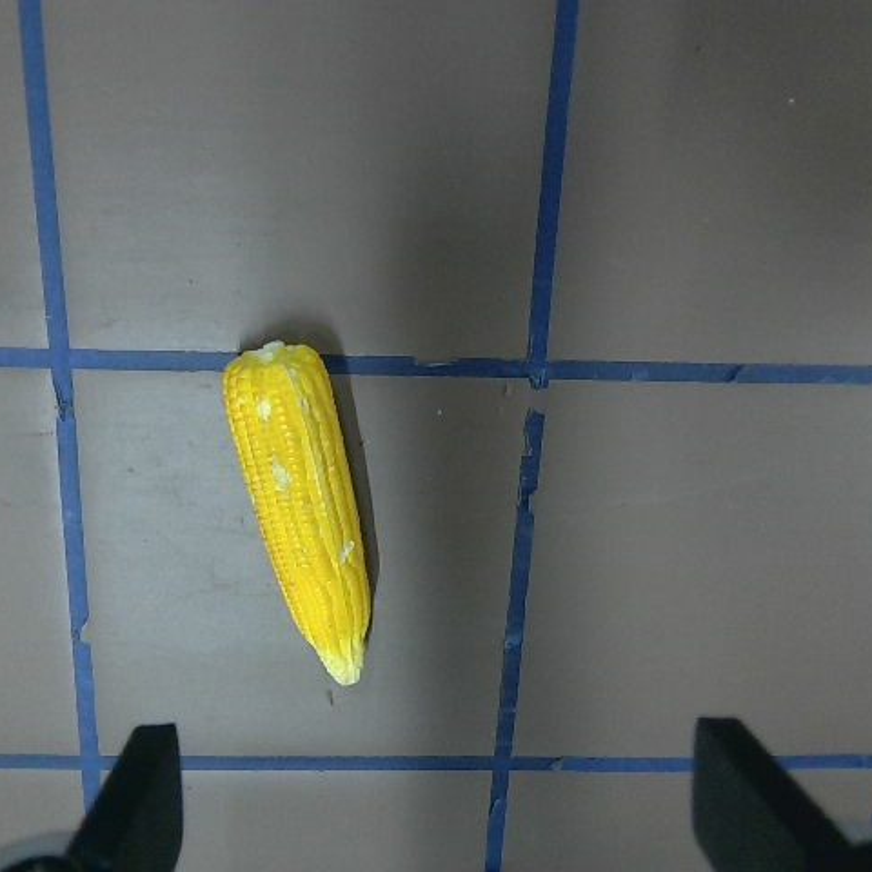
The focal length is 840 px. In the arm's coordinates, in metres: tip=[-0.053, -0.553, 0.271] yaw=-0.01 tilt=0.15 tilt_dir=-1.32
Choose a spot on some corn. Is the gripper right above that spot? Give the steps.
Corn: at (277, 389)
Going straight down, the gripper lands at: (370, 415)
Gap right in the picture ≈ -0.042 m
Gap up in the picture ≈ 0.024 m
Picture right, in the arm's axes = (cos(yaw), sin(yaw)) = (cos(-0.01), sin(-0.01)) = (1.000, -0.010)
Picture up, in the arm's axes = (-sin(yaw), cos(yaw)) = (0.010, 1.000)
Move = gap right × picture right + gap up × picture up = -0.042 × (1.000, -0.010) + 0.024 × (0.010, 1.000) = (-0.042, 0.024) m
Target = tip + move = (-0.053, -0.553) + (-0.042, 0.024) = (-0.095, -0.529) m
Length of the move = √((-0.042)² + 0.024²) = 0.048 m
Lined up (within 0.02 m)? 0.048 ≥ 0.02, so no
